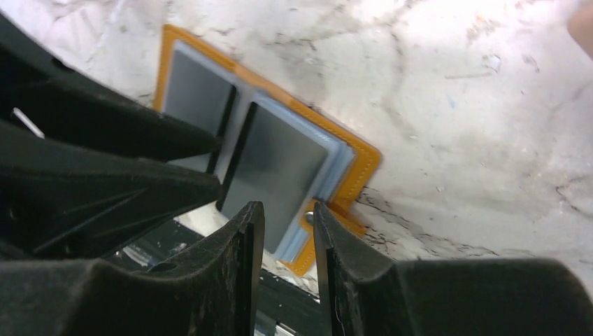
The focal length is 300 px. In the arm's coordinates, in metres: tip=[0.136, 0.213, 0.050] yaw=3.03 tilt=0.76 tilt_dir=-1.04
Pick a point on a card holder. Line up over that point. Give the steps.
Card holder: pixel (291, 162)
Spot straight below the gripper: (313, 190)
Offset right in the image: about -0.014 m
Offset up in the image: about 0.016 m
Image right, in the arm's axes = (cos(yaw), sin(yaw)) = (cos(3.03), sin(3.03)) = (-0.994, 0.111)
Image up, in the arm's axes = (-sin(yaw), cos(yaw)) = (-0.111, -0.994)
Move = offset right * image right + offset up * image up = -0.014 * (-0.994, 0.111) + 0.016 * (-0.111, -0.994) = (0.012, -0.017) m
Goal = tip + move = (0.136, 0.213) + (0.012, -0.017) = (0.148, 0.196) m
Distance to move = sqrt(0.012^2 + (-0.017)^2) = 0.021 m
Lined up before the move (within 0.02 m)? 0.021 >= 0.02, so no
